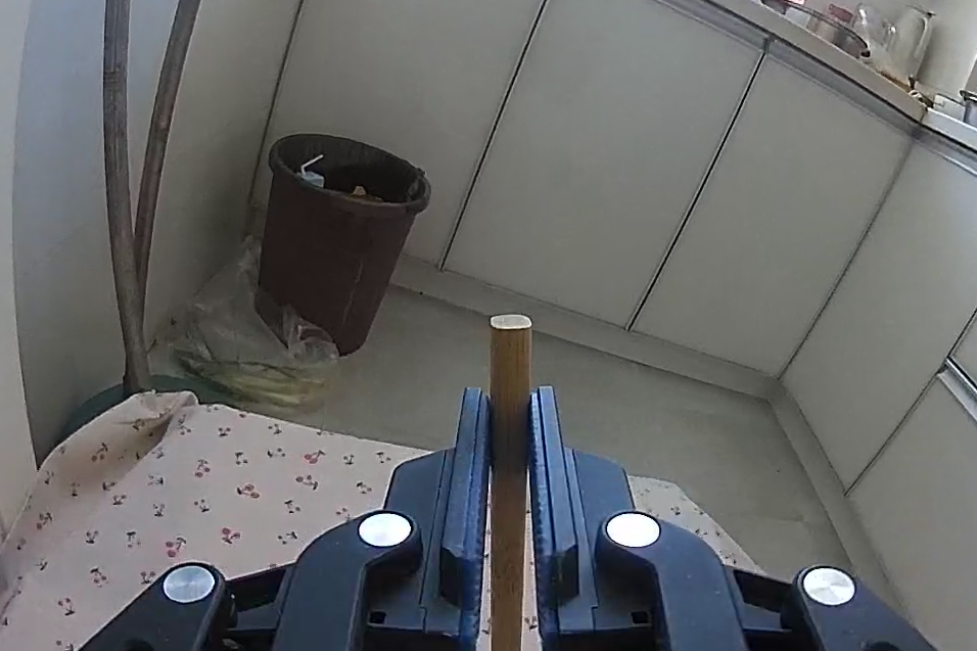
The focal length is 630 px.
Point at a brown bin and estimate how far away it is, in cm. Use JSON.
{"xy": [334, 243], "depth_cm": 88.3}
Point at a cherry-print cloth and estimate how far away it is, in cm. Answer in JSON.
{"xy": [169, 478], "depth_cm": 39.3}
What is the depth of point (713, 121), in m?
1.098
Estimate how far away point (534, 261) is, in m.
1.218
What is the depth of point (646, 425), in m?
1.162
